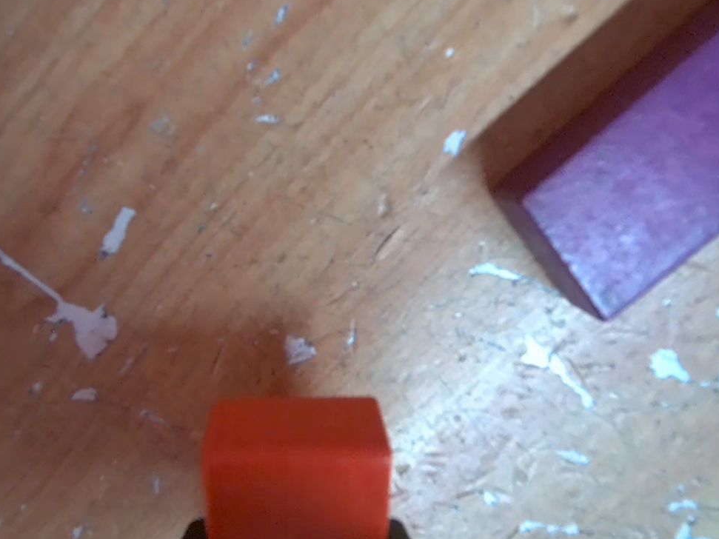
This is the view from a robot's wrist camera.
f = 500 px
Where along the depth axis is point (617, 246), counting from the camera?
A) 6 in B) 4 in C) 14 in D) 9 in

B

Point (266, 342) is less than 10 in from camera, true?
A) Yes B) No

A

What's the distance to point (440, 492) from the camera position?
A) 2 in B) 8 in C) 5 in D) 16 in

C

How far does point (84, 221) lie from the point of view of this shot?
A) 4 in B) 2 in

A

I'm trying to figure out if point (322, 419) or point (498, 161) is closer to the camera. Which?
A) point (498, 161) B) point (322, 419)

B

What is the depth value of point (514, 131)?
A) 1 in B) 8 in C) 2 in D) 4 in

D

